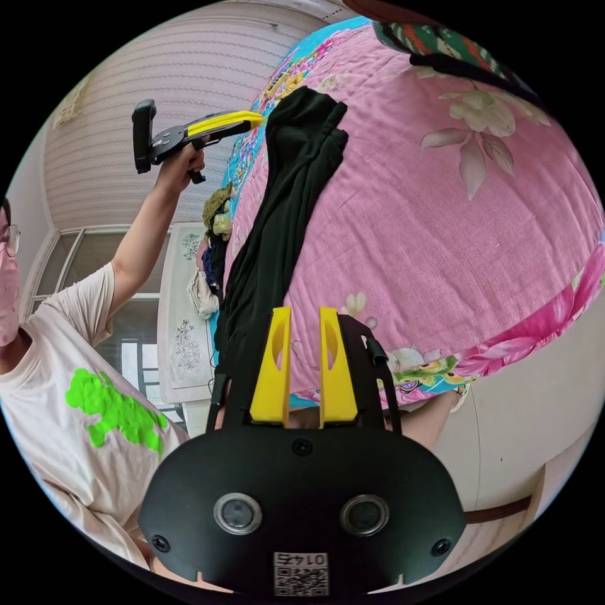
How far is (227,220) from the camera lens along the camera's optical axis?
0.967 metres

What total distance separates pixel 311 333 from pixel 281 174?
43.5 centimetres

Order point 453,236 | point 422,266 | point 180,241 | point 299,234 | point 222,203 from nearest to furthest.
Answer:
point 453,236, point 422,266, point 299,234, point 222,203, point 180,241

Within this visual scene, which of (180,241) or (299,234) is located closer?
(299,234)

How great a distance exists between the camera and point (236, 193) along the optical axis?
94.7cm

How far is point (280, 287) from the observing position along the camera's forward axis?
41.3 centimetres

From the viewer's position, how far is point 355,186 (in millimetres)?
233

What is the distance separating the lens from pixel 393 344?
20.9 cm

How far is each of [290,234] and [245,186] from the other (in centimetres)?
72.6

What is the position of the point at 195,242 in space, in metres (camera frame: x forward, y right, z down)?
(2.001, -1.436, -0.894)

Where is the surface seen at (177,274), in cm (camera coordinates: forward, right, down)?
(176.2, -149.5, -42.4)

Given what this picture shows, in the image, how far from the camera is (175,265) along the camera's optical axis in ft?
5.868

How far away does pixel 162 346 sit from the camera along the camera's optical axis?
1.431 meters

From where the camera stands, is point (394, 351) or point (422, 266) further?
point (394, 351)

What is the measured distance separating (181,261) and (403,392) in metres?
2.430

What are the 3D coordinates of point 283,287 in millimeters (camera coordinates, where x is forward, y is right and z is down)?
(415, -49, -54)

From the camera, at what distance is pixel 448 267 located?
14.3 cm

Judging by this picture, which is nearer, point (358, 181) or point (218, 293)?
point (358, 181)

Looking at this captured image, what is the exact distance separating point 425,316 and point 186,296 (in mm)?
2123

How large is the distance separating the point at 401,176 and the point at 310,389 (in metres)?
0.425

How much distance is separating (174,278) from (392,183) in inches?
88.80

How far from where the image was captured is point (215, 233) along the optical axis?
99.5cm

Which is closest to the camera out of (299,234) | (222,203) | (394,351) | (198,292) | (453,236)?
(453,236)
